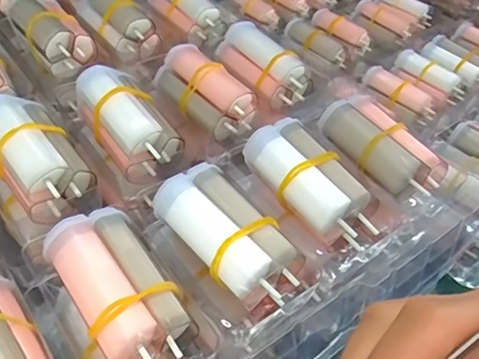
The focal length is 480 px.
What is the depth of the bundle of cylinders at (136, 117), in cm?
25.3
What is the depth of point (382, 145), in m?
0.242
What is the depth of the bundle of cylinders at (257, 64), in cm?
30.5
